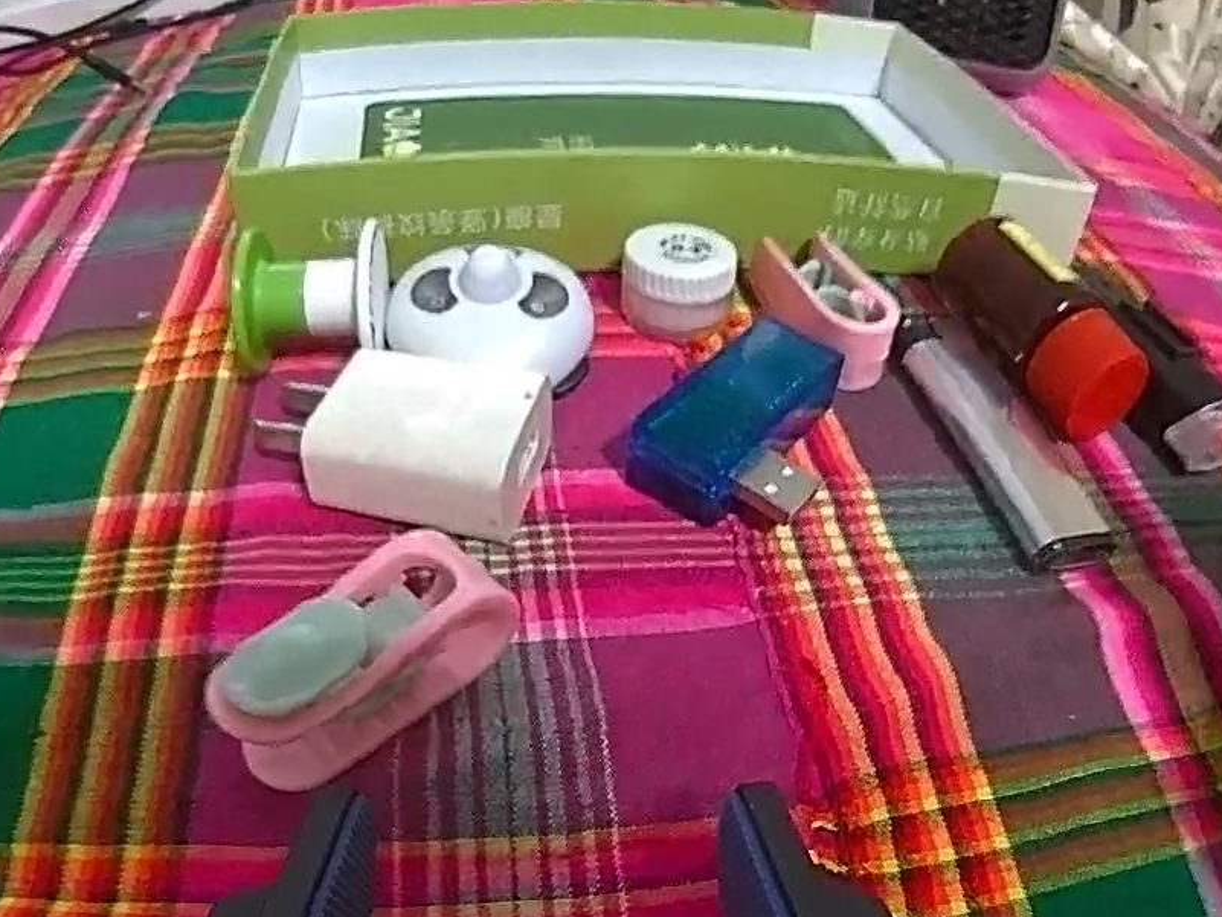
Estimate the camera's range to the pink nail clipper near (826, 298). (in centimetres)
21.3cm

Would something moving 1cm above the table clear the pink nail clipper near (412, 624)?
No

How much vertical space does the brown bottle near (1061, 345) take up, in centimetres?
3.0cm

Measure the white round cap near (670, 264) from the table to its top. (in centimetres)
1.9cm

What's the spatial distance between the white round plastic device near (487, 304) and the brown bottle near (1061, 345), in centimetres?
13.0cm

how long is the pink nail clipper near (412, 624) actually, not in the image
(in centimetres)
4.4cm

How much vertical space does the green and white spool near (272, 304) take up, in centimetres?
3.1cm

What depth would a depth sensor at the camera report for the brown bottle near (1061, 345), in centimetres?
18.7cm

